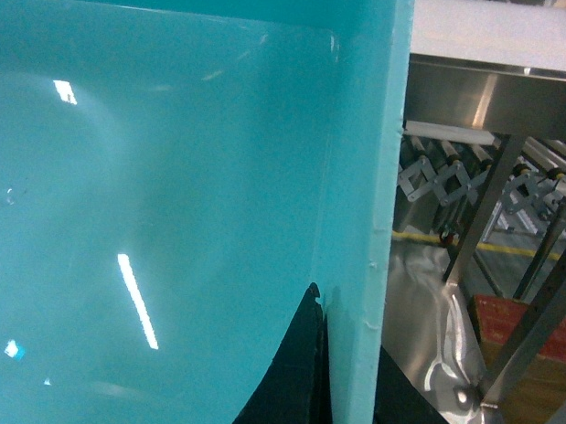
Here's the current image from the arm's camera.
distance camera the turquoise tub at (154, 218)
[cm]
About 16.9 cm.
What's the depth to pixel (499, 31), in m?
About 0.519 m.
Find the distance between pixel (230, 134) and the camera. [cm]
About 16.9 cm.
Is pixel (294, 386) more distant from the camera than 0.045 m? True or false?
True.
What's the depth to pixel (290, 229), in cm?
About 16.2 cm.
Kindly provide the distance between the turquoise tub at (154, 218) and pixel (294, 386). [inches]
About 4.9 in.
